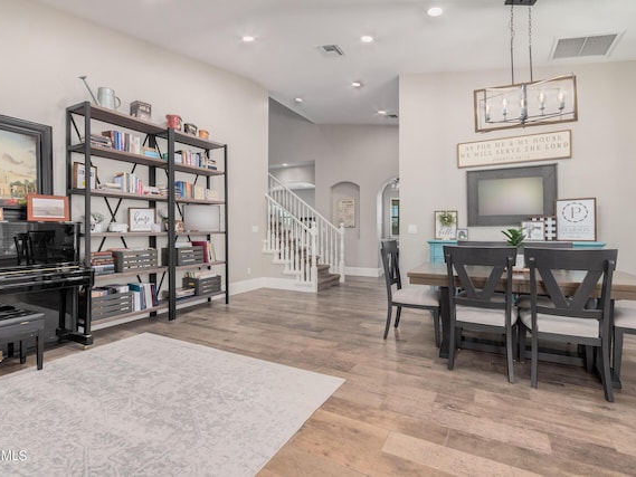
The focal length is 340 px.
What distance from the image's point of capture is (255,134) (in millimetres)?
6170

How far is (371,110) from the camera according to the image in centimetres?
718

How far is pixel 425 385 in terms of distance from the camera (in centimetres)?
247

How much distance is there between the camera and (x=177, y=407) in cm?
212

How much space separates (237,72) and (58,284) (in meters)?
4.11

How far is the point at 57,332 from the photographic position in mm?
3252

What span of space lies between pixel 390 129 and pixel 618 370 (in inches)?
261

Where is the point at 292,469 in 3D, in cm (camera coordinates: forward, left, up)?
(160, 12, -108)

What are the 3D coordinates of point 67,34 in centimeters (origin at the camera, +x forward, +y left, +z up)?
(358, 268, 219)

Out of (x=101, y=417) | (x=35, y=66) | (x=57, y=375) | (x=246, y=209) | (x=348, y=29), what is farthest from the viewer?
(x=246, y=209)

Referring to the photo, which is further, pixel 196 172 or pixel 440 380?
pixel 196 172

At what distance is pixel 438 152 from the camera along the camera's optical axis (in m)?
5.37

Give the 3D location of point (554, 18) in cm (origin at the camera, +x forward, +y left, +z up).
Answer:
(383, -257, 239)

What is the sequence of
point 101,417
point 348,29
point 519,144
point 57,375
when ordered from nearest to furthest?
point 101,417, point 57,375, point 348,29, point 519,144

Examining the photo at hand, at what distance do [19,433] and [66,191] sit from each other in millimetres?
2500

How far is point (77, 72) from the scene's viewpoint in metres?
3.66

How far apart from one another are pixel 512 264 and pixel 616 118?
12.3ft

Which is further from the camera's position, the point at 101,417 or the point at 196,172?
the point at 196,172

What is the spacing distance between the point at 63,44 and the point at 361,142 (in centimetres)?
604

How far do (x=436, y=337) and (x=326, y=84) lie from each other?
4531mm

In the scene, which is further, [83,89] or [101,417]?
[83,89]

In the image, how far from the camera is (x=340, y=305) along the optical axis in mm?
5046

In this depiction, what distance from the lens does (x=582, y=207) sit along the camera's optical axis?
4702 millimetres
